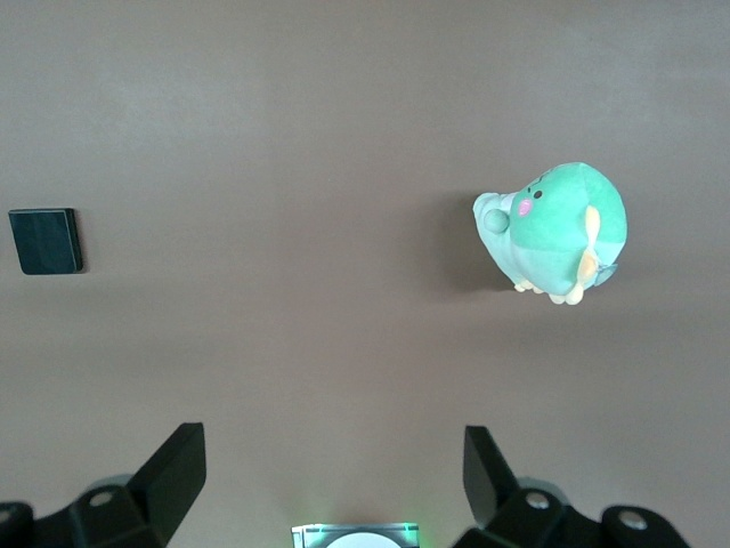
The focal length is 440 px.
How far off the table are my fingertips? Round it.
42 cm
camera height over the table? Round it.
57 cm
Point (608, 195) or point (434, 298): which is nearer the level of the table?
point (434, 298)
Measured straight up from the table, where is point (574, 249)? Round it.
18 cm
